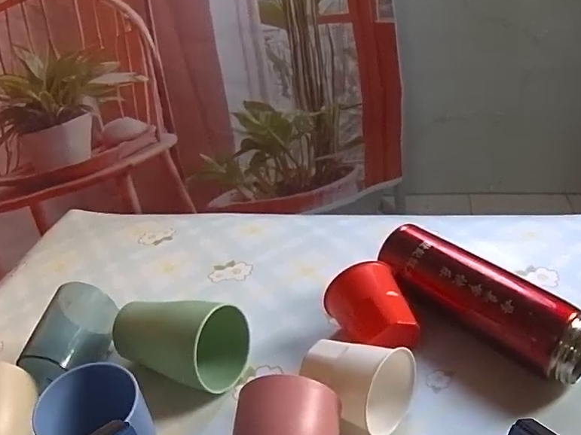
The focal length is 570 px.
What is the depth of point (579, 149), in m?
1.434
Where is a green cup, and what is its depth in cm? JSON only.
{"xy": [188, 343], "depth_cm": 40.8}
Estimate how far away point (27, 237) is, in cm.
97.6
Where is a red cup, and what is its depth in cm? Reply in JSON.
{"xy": [372, 305], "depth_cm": 43.5}
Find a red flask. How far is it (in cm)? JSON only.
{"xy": [489, 302], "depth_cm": 42.1}
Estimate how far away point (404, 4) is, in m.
1.268
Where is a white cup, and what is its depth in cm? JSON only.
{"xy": [368, 384], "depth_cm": 36.3}
